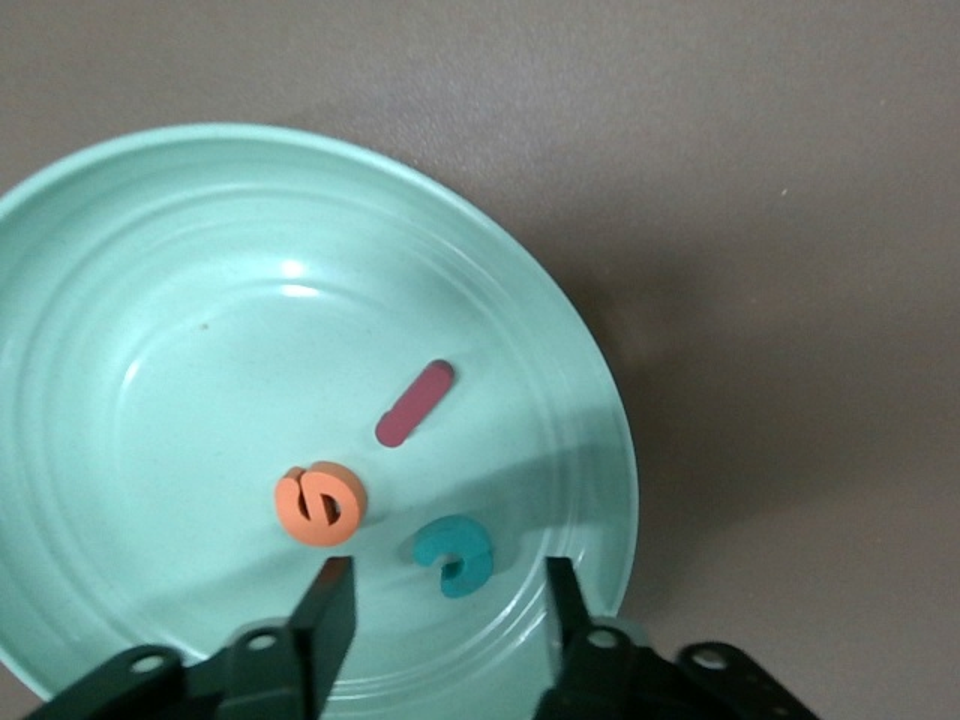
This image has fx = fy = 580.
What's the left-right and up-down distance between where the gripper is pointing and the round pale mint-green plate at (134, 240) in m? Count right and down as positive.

(-0.082, -0.096)

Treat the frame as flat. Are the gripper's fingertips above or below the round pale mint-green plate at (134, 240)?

below

